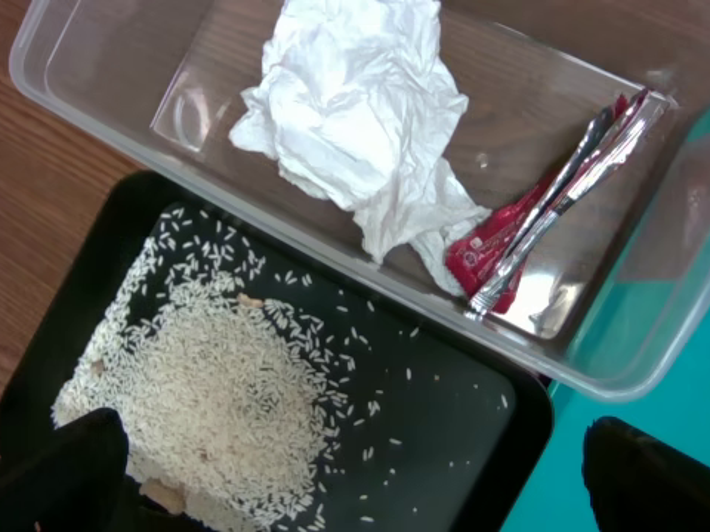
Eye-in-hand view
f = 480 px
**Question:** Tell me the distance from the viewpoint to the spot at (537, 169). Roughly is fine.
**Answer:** 283 millimetres

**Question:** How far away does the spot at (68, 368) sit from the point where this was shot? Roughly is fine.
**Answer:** 308 millimetres

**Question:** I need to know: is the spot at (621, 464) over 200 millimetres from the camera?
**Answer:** No

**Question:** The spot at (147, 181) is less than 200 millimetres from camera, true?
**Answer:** No

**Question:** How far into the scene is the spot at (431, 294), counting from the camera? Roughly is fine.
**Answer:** 279 millimetres

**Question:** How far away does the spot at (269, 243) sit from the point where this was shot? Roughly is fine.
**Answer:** 301 millimetres

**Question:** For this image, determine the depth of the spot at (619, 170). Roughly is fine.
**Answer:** 276 millimetres

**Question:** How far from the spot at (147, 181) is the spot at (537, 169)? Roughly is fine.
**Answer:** 235 millimetres

